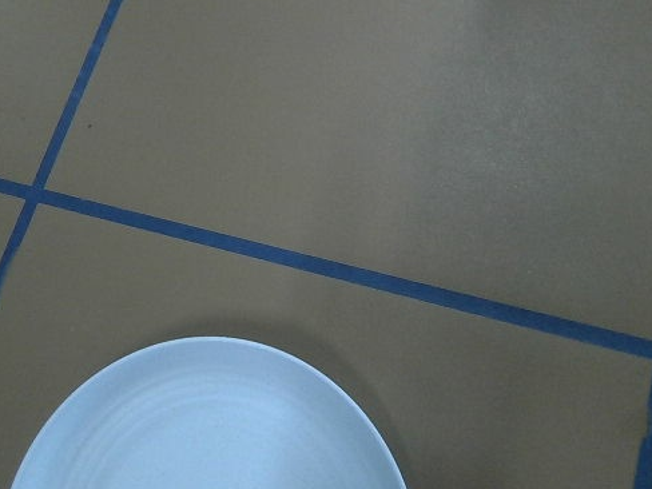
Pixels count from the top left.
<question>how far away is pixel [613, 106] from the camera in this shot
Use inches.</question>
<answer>Estimated at 14.9 in.</answer>
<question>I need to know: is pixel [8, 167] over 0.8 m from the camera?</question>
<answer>No</answer>
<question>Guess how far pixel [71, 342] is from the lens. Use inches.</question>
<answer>Approximately 15.1 in.</answer>
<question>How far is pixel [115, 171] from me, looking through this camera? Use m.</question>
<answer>Estimated at 0.411 m.</answer>
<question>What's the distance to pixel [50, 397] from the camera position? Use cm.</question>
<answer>The depth is 37.4 cm.</answer>
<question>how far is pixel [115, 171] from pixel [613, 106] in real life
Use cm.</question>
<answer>The distance is about 31.7 cm.</answer>
